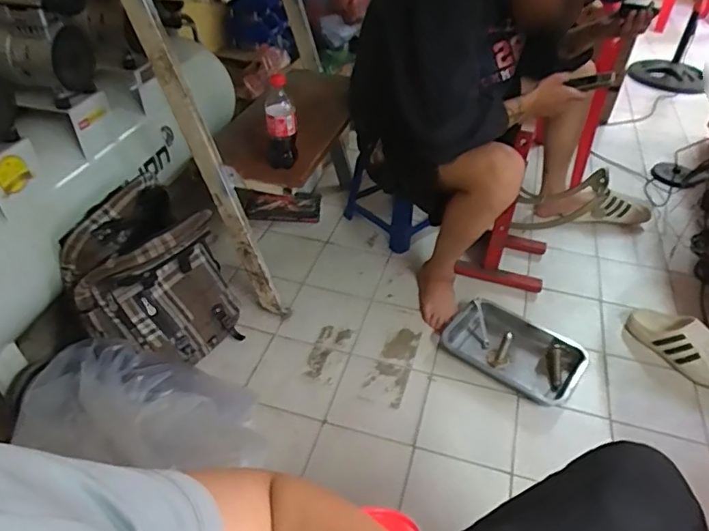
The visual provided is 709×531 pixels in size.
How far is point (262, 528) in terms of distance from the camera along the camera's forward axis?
314 mm

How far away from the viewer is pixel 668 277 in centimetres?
147.7

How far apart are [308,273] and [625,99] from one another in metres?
1.619

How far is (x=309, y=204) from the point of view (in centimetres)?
160.5

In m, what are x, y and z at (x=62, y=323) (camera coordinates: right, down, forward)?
(-0.661, 0.132, 1.208)

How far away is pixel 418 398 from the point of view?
1.169 meters

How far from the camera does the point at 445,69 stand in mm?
1034

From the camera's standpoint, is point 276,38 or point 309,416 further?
point 276,38

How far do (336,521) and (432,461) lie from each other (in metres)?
0.808

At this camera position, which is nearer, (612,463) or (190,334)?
(612,463)

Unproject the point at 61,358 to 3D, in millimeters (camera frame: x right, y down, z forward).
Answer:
(-520, 165, 946)

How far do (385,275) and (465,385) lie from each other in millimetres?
378

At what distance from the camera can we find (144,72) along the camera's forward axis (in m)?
1.106

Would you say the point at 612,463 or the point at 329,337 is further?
the point at 329,337

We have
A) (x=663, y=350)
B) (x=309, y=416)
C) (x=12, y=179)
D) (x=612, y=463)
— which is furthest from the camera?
(x=663, y=350)

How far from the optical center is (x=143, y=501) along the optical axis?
10.10 inches

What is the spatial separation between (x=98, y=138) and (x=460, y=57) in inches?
28.95

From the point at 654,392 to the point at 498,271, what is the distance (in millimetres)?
459

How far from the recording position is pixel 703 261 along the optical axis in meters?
1.509

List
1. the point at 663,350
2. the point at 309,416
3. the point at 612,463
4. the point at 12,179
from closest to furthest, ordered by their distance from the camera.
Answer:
1. the point at 612,463
2. the point at 12,179
3. the point at 309,416
4. the point at 663,350

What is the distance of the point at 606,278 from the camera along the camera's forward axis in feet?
4.847

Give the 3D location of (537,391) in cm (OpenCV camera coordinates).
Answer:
(40.7, 28.0, 118.4)

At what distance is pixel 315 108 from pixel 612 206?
978 millimetres
